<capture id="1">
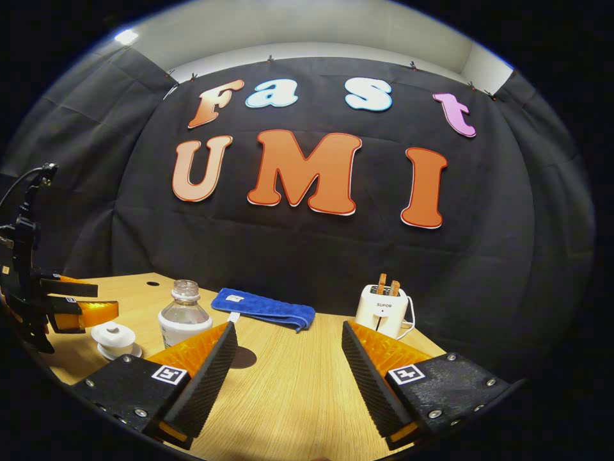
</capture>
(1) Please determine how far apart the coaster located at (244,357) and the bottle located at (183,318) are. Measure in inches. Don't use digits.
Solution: nine inches
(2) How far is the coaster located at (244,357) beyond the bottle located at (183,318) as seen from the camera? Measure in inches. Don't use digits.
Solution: five inches
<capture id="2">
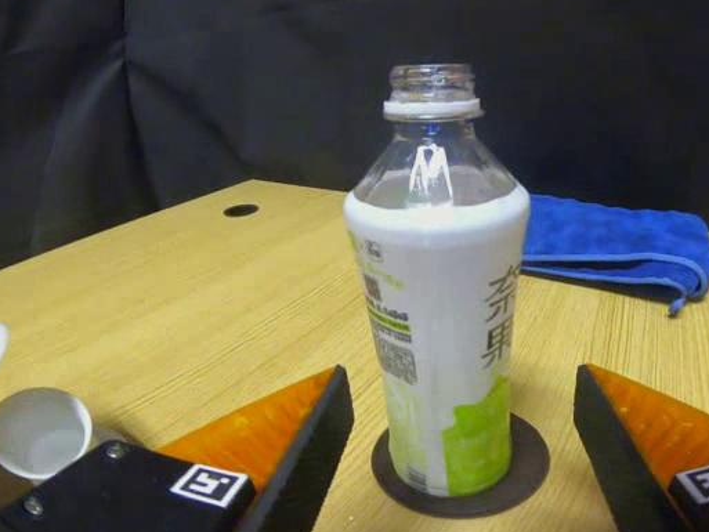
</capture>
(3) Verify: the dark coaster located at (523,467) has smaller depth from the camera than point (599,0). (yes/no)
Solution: yes
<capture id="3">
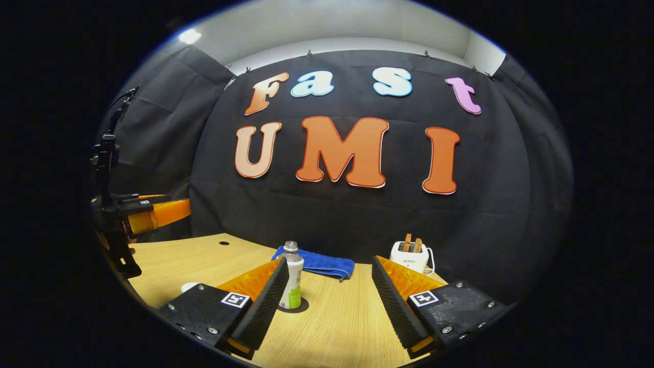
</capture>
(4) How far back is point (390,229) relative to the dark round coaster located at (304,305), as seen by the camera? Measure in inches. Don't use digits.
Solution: ten inches
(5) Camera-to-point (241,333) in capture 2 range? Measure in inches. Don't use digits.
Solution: thirteen inches
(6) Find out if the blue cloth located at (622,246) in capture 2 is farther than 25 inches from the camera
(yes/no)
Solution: no
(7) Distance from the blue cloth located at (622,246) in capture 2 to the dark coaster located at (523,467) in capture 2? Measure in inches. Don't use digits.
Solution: nine inches
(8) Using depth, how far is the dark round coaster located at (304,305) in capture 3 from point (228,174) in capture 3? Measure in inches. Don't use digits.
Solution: thirty inches
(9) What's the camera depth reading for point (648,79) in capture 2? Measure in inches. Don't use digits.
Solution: eleven inches
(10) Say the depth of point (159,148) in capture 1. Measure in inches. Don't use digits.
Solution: twenty-eight inches
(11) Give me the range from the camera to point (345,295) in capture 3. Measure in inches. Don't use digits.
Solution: fourteen inches
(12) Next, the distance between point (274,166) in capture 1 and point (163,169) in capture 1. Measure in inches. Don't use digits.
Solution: twenty-one inches
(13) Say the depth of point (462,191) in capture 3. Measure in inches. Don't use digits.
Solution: eighteen inches
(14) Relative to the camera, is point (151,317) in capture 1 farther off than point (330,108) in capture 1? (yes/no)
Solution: no
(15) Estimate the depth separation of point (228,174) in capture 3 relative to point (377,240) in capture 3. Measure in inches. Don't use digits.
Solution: seven inches
